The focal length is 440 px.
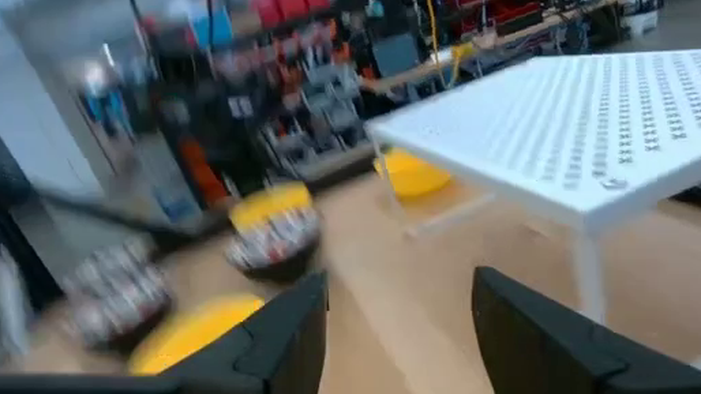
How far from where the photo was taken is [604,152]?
0.22m

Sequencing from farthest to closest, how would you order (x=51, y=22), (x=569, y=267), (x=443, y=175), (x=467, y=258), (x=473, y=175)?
(x=51, y=22)
(x=443, y=175)
(x=467, y=258)
(x=569, y=267)
(x=473, y=175)

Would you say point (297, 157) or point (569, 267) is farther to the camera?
point (297, 157)

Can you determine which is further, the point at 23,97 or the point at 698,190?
the point at 23,97

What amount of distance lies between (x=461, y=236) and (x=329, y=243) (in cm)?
17.4

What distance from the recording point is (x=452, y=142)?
0.32 metres

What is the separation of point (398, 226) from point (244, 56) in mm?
2091

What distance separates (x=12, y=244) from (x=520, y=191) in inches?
29.99

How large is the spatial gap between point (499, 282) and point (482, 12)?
365.9cm

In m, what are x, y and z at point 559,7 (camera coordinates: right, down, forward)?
(1.280, -1.157, 2.707)

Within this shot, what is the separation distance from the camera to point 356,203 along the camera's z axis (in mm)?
663

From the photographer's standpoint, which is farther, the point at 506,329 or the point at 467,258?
the point at 467,258

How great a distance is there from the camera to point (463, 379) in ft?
0.96

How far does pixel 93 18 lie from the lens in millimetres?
4208

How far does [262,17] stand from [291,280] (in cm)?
214.9

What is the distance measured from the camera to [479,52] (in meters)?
2.51

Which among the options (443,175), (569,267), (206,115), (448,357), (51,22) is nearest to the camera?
(448,357)

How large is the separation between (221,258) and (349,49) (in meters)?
2.08

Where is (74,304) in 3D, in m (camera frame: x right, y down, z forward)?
(-0.425, 0.166, 0.673)

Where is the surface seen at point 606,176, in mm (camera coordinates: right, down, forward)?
(116, -9, 199)

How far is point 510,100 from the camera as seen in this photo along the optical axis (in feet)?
1.23

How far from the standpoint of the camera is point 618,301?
311 millimetres

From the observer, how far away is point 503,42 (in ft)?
8.26
